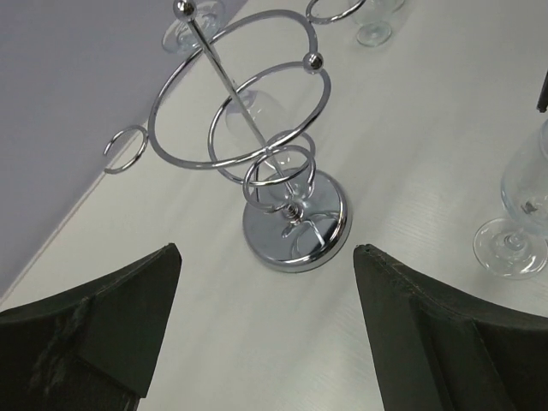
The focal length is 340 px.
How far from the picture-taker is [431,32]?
517mm

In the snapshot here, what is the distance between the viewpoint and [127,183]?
59.9 centimetres

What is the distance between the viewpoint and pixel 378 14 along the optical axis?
0.570 meters

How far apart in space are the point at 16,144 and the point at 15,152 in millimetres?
14

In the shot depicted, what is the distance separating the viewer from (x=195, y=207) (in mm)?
523

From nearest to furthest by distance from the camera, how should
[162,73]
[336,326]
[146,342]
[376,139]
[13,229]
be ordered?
1. [146,342]
2. [336,326]
3. [376,139]
4. [13,229]
5. [162,73]

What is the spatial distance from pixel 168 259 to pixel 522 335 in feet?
0.414

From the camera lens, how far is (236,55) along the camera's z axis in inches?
25.50

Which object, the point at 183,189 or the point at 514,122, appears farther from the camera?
the point at 183,189

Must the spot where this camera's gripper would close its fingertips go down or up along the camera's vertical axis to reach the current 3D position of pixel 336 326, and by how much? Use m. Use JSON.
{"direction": "down", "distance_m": 0.116}

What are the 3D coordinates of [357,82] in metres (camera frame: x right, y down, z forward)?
(0.127, -0.199, 0.523)

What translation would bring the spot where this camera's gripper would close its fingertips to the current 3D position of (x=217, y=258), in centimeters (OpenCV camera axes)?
(-7.7, 5.0, 32.4)

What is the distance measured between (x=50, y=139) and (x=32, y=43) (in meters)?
0.144

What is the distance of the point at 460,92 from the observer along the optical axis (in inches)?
18.00

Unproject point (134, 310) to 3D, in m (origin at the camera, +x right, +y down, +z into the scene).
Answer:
(-0.050, 0.035, 0.116)

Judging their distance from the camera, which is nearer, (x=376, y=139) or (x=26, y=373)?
(x=26, y=373)

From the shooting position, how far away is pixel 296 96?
55.2 cm

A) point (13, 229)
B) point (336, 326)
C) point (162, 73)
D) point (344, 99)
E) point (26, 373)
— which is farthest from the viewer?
point (162, 73)

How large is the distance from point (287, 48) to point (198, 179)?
0.292 meters

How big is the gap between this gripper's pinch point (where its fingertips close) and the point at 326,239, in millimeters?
273

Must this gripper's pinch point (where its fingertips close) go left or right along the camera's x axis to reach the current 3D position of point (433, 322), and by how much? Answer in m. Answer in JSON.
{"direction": "right", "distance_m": 0.040}

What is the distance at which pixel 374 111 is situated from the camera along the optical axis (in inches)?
19.28

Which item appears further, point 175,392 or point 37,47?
point 37,47

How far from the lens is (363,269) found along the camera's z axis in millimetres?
130

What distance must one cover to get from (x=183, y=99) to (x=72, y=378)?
2.062 ft

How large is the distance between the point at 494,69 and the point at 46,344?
56.3 cm

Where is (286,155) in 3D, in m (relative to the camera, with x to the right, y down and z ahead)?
(0.015, -0.082, 0.508)
